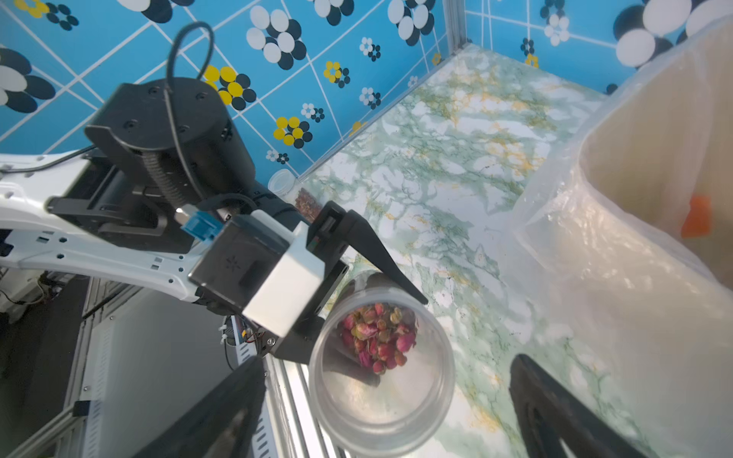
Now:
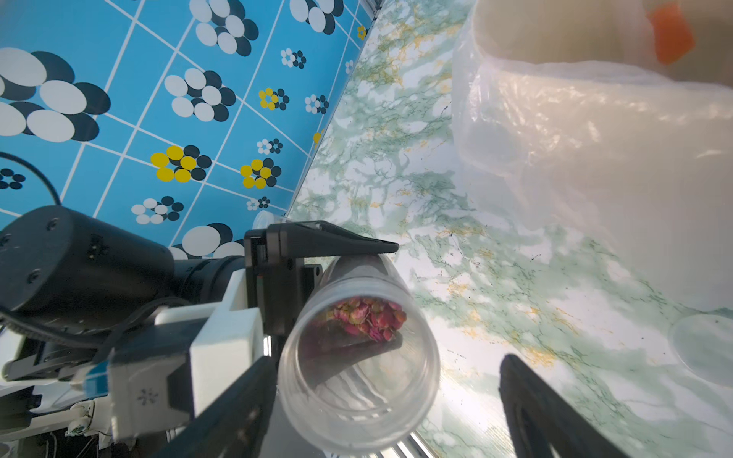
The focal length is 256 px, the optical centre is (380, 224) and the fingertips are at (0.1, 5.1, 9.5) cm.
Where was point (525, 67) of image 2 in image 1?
[615, 209]
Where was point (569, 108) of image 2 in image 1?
[638, 259]
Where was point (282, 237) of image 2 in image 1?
[355, 226]
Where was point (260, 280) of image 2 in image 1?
[314, 242]
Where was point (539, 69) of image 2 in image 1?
[625, 216]
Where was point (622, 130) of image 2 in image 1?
[670, 296]
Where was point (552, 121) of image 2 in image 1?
[618, 259]
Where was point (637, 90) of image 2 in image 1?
[695, 276]
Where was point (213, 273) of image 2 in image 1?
[278, 209]
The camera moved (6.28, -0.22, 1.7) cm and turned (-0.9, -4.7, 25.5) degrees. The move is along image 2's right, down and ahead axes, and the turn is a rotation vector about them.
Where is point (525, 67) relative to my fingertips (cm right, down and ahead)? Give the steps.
Match in image 1: (615, 209)
Lens distortion: small
Corrected for the turn = (615, 209) rotated by (0.9, 4.7, -25.5) degrees = (624, 91)
Disparity in x = 624 - 525 = 99 px
Pixels from centre = 624 - 380 = 244 px
Depth = (focal length * move right - pixels from centre * move ahead) / disparity = (256 * 6.28 - 244 * 1.7) / 99 = (1607.68 - 414.8) / 99 = 1192.88 / 99 = 12.0 cm
Right of the camera: about 6.7 cm
Down from the camera: about -6.8 cm
Offset = (right, down, depth) - fingertips = (6.7, -6.8, 12.0) - (0.1, 5.1, 9.5) = (6.6, -11.9, 2.5) cm
Is that point where the fingertips would close? no
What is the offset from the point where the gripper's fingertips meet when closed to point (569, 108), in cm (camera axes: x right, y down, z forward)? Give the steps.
Match in image 1: (638, 259)
Lens distortion: small
Corrected for the turn = (638, 259) rotated by (0.9, 4.7, -25.5) degrees = (672, 128)
Disparity in x = 672 - 569 = 103 px
Pixels from centre = 672 - 380 = 292 px
Depth = (focal length * move right - pixels from centre * move ahead) / disparity = (256 * 6.28 - 292 * 1.7) / 103 = (1607.68 - 496.4) / 103 = 1111.28 / 103 = 10.8 cm
Right of the camera: about 7.9 cm
Down from the camera: about -4.6 cm
Offset = (right, down, depth) - fingertips = (7.9, -4.6, 10.8) - (0.1, 5.1, 9.5) = (7.8, -9.7, 1.3) cm
Is that point where the fingertips would close? no
